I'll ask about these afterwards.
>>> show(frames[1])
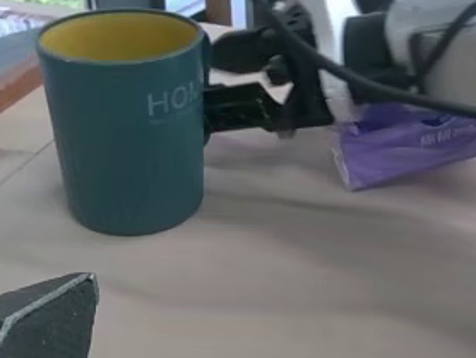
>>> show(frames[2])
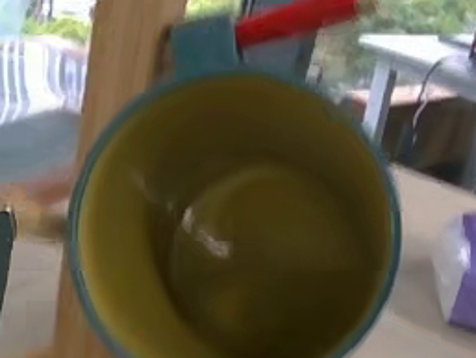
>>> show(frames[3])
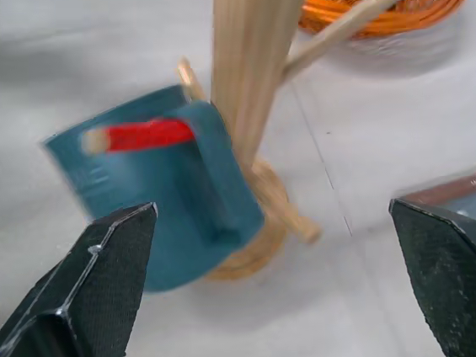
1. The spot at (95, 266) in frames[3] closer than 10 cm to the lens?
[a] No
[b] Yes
[b]
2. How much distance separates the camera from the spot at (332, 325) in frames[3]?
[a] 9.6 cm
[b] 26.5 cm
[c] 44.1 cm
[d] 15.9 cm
[b]
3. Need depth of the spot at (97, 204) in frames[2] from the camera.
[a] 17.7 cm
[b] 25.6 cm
[a]
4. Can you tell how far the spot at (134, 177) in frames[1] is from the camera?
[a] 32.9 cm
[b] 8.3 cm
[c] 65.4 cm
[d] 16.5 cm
[a]
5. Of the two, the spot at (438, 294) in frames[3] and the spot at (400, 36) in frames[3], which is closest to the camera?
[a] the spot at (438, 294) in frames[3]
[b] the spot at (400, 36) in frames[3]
[a]
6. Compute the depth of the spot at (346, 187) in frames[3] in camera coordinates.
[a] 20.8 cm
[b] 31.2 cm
[b]
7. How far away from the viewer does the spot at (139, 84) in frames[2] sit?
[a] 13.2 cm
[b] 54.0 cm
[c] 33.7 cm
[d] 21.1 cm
[d]
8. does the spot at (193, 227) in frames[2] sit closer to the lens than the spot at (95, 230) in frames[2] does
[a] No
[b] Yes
[a]
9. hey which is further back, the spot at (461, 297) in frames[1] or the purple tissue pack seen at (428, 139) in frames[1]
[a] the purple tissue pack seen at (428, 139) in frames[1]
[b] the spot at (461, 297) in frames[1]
[a]
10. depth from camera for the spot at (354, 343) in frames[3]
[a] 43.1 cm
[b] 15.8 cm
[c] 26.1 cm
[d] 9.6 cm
[c]
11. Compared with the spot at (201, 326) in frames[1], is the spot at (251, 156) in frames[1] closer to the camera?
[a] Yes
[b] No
[b]
